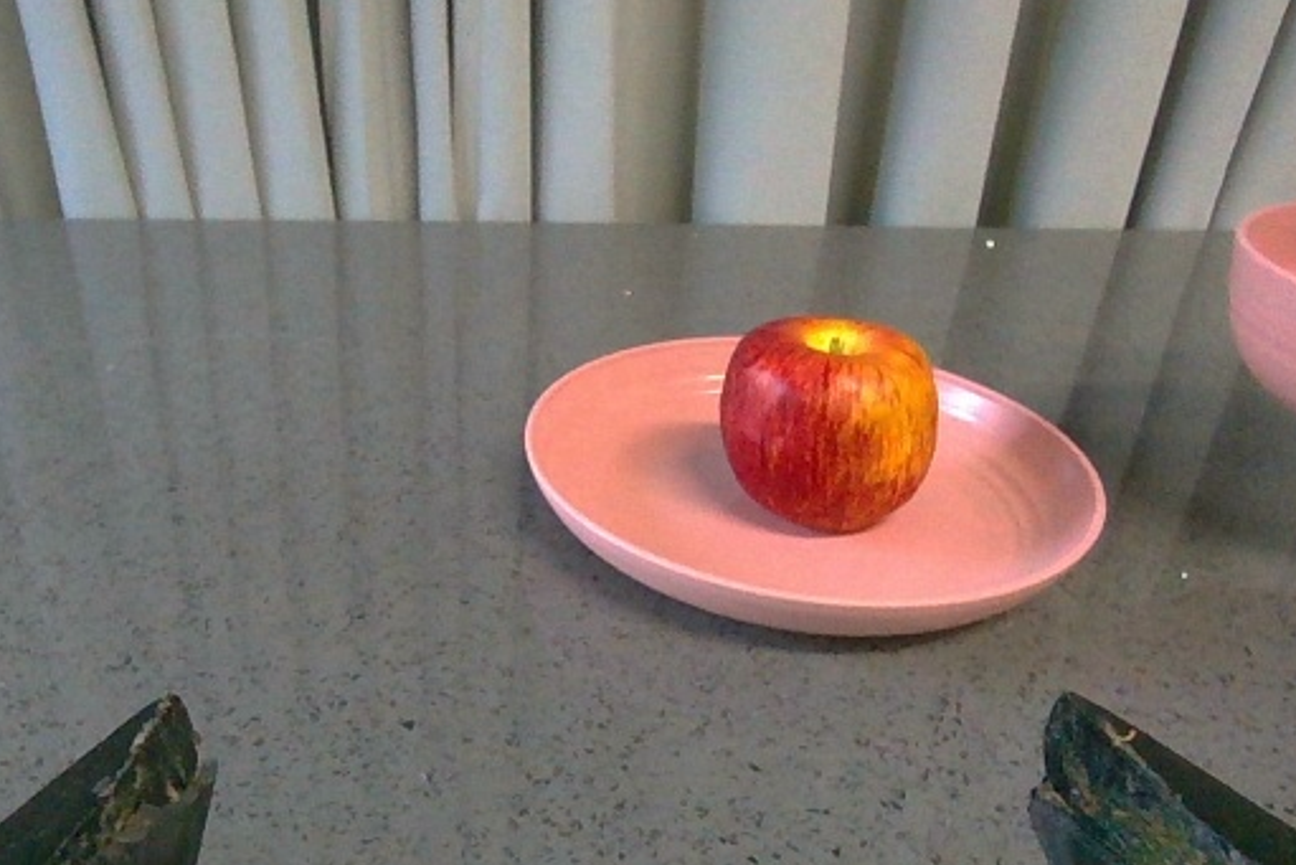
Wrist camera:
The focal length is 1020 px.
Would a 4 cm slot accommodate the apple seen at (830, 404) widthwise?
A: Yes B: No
B
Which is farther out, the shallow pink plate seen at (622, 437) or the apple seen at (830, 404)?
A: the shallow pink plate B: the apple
A
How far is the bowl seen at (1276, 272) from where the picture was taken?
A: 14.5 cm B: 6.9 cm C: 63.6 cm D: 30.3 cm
D
